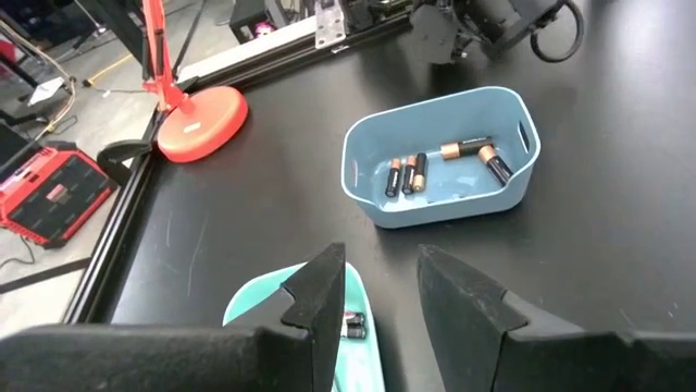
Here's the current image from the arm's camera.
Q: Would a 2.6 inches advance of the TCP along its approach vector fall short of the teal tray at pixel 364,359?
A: Yep
